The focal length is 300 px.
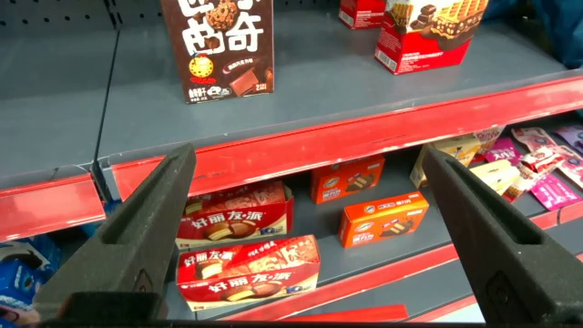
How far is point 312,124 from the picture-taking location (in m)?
0.291

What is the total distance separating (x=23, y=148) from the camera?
252mm

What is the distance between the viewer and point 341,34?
44.6 cm

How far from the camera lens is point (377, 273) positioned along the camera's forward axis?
0.622 metres

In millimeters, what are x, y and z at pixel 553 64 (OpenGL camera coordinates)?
(339, 128, -379)

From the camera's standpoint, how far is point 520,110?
0.361 metres

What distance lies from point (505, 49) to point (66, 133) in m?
0.538

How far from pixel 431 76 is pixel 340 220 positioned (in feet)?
1.366

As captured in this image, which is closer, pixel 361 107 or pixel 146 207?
pixel 146 207

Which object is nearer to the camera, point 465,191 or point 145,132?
point 465,191

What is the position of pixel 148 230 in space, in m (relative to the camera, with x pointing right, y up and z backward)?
(-0.039, -0.018, -0.081)

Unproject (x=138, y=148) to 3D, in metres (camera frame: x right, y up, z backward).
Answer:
(-0.130, 0.014, -0.255)

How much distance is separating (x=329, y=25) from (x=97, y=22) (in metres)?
0.347

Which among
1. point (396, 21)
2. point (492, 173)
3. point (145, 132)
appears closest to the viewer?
point (145, 132)

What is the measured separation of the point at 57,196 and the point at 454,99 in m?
0.394

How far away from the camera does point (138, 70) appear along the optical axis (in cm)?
35.0

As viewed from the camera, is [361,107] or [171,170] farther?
[361,107]

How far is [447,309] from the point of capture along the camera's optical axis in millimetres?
671

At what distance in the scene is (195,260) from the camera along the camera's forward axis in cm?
50.8

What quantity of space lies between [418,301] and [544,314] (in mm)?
692

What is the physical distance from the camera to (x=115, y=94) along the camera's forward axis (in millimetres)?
313

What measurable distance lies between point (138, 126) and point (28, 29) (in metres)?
0.306

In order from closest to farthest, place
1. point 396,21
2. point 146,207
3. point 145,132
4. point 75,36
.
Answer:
1. point 146,207
2. point 145,132
3. point 396,21
4. point 75,36
